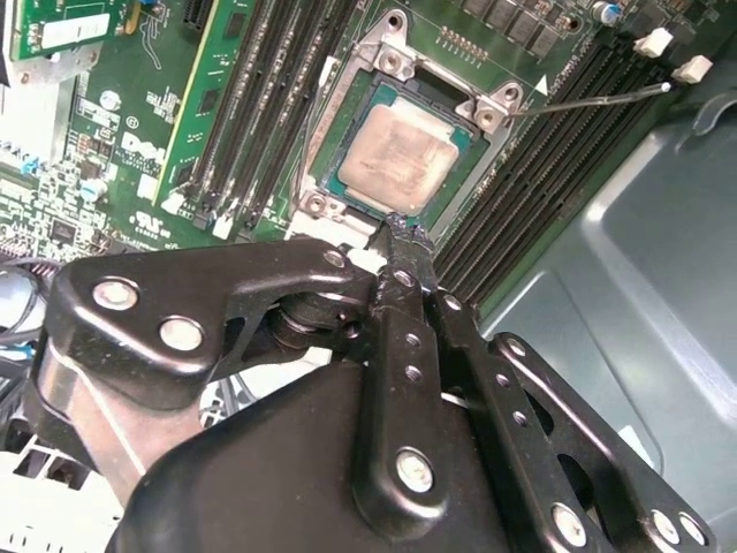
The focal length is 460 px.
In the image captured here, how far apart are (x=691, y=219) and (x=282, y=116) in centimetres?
16.6

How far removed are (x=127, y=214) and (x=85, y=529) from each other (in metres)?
0.17

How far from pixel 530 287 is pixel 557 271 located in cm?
1.9

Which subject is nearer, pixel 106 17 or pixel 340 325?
pixel 340 325

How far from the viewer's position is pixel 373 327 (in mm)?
96

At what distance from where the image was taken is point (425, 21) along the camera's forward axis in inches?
6.88

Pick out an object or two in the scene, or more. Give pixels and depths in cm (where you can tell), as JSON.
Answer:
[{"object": "cpu", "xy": [399, 156], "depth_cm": 19.8}, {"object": "thin lever rod", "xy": [605, 100]}]

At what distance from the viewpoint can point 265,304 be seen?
3.76 inches

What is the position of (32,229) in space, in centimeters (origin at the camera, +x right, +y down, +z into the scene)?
(-17.0, -2.3, 23.1)

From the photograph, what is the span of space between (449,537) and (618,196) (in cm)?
19.2

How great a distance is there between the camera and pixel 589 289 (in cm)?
19.6

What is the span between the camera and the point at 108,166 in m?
0.21

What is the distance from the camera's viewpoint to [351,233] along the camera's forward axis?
0.717 feet

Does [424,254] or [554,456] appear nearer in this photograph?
[554,456]

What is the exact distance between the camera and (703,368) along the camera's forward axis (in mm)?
140

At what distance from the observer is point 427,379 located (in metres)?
0.08

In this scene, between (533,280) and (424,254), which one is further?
(533,280)

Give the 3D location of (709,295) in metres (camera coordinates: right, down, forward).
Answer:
(0.113, 0.007, 0.149)
